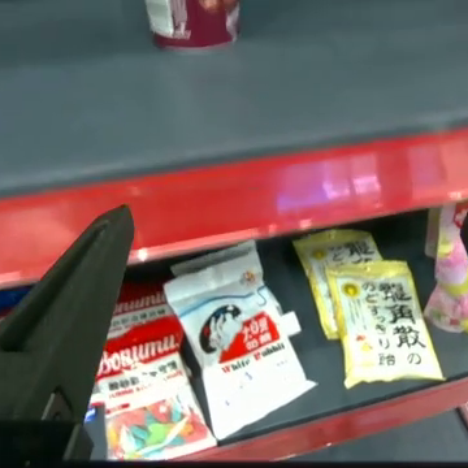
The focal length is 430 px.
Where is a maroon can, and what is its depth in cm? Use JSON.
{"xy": [193, 24], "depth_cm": 28.8}
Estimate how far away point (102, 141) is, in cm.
22.2
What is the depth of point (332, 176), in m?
0.221
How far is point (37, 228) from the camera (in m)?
0.199
